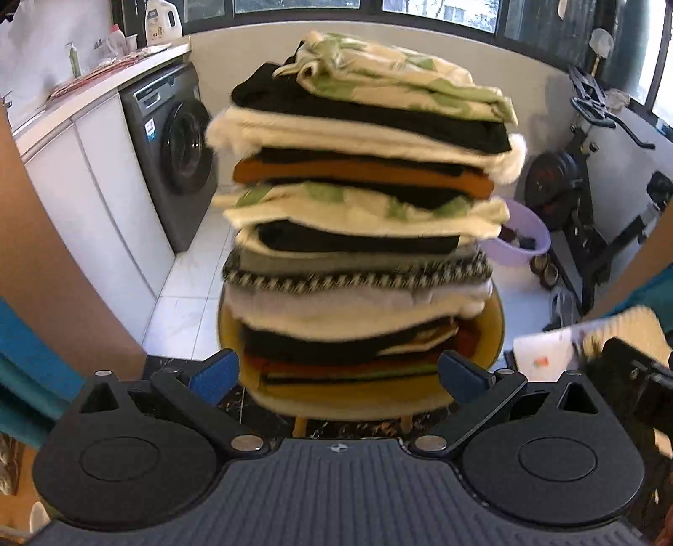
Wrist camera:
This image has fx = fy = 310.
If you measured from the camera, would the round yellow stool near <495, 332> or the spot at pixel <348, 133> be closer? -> The nearer one is the spot at pixel <348, 133>.
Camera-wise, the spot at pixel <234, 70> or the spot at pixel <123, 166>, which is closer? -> I'd say the spot at pixel <123, 166>.
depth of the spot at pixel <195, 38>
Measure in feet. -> The spot at pixel <195, 38> sits about 4 ft away.
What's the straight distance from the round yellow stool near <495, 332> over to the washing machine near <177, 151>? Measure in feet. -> approx 5 ft
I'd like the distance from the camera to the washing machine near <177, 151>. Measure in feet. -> 4 ft from the camera.
